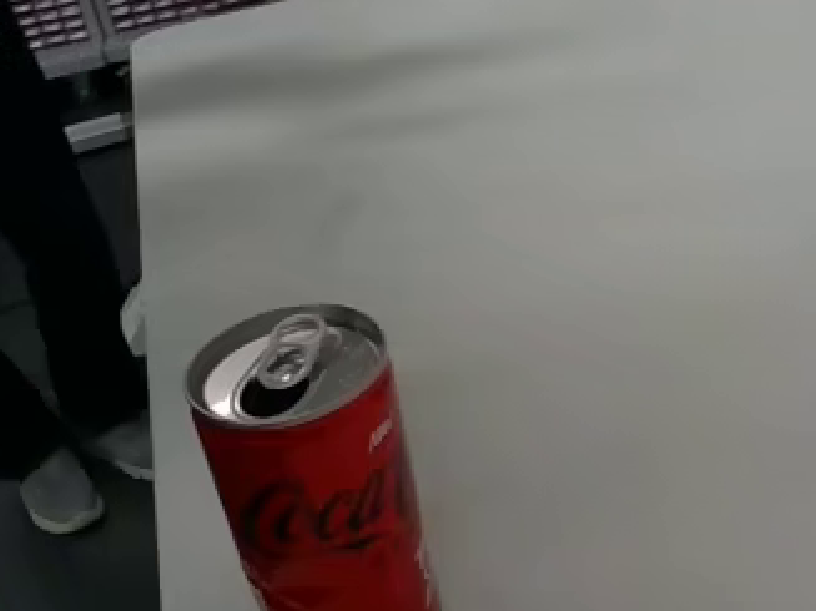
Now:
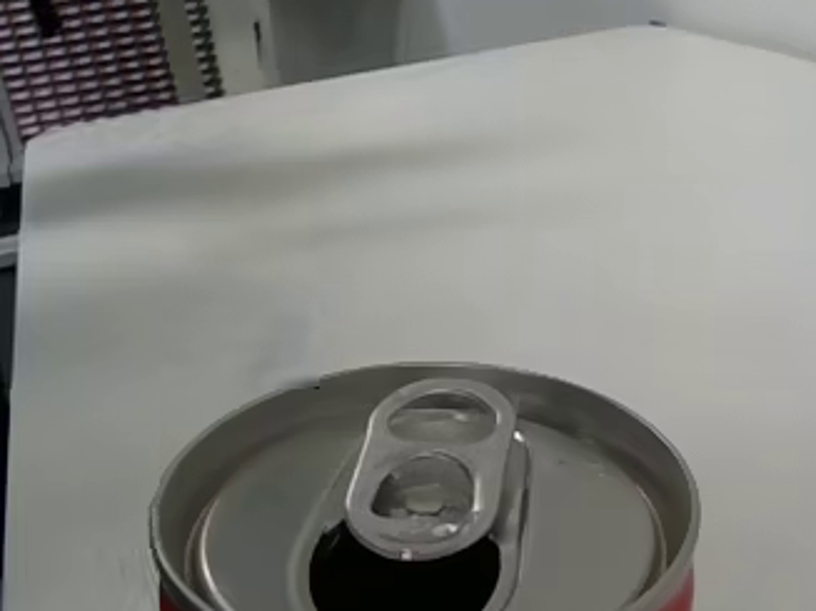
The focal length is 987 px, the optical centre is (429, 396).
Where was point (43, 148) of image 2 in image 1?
[145, 49]
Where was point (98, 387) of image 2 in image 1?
[206, 249]
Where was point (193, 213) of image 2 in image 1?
[275, 108]
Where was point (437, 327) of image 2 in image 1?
[460, 203]
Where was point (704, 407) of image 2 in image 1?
[646, 262]
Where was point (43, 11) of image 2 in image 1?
out of view
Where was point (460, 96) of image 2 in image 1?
out of view
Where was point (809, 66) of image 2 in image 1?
out of view
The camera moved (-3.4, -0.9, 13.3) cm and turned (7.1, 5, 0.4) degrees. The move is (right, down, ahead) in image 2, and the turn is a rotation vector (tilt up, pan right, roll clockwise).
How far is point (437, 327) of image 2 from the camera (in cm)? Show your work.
Match in image 1: (460, 203)
Lens distortion: small
Corrected for the turn = (460, 203) rotated by (-7.1, -5, -0.4) degrees = (373, 328)
Shift in x = 373 - 437 = -64 px
Pixels from centre = 373 - 429 = -56 px
Depth = (focal length × move right - pixels from centre × move ahead) / shift = (987 × (-3.4) - (-56) × 13.3) / (-64) = (-3355.8 - (-744.8)) / (-64) = -2611 / (-64) = 40.8 cm
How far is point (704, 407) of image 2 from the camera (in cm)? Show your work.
Match in image 1: (646, 262)
Lens distortion: small
Corrected for the turn = (646, 262) rotated by (-7.1, -5, -0.4) degrees = (555, 385)
Shift in x = 555 - 704 = -149 px
Pixels from centre = 555 - 429 = 126 px
Depth = (focal length × move right - pixels from centre × move ahead) / shift = (987 × (-3.4) - 126 × 13.3) / (-149) = (-3355.8 - 1675.8) / (-149) = -5031.6 / (-149) = 33.8 cm
